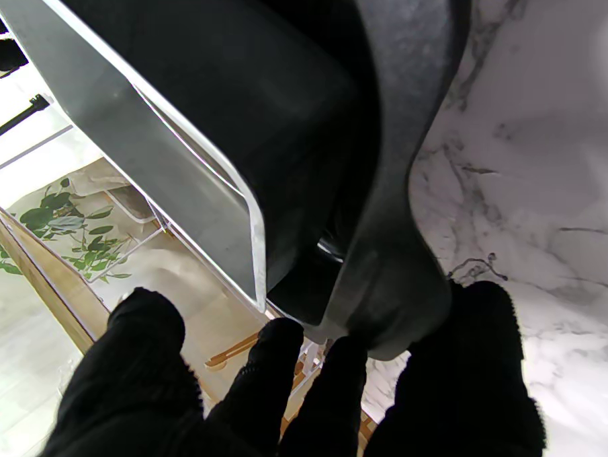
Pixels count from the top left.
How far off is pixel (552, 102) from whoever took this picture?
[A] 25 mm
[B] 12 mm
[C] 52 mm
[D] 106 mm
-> D
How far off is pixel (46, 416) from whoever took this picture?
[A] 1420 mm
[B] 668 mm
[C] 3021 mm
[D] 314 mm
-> B
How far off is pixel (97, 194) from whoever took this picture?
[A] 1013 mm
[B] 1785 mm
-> A
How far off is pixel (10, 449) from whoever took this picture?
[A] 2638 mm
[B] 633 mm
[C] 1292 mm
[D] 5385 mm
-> B
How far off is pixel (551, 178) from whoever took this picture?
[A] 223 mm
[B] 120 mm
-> B
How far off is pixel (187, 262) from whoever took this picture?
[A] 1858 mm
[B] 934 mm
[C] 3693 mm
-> B
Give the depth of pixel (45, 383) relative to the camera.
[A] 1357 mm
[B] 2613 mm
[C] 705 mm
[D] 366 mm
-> C
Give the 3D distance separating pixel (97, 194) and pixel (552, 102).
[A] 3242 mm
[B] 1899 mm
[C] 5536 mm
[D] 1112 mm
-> D
